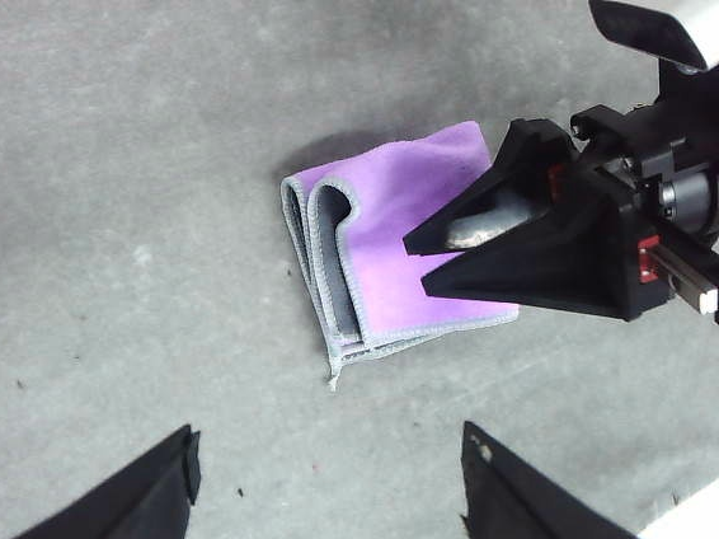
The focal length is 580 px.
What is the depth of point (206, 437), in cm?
31.4
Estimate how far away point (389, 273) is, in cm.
34.0
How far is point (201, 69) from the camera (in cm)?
32.1
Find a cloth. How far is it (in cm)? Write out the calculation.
Location: (351, 209)
Edge pixels: (376, 148), (430, 339)
Size in the image = sqrt((430 - 376)^2 + (339 - 148)^2) = 198 px
Physical size ≈ 11.9 cm
Distance from the camera = focal length * physical size / size in the image = 580 * 11.9 / 198 = 34.9 cm
